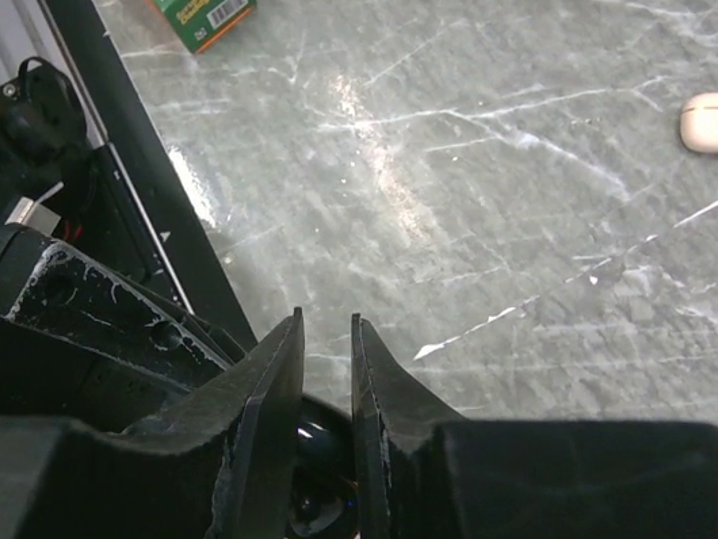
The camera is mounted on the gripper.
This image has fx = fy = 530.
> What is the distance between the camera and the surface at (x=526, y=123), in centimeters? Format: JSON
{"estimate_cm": 42.6}
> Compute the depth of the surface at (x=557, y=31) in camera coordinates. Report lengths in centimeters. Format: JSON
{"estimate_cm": 43.1}
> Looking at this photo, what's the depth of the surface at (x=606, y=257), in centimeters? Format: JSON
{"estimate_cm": 41.8}
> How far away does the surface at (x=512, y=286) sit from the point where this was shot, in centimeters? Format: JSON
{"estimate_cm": 41.8}
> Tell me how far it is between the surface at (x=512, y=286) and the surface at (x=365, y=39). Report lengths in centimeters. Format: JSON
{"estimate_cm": 23.2}
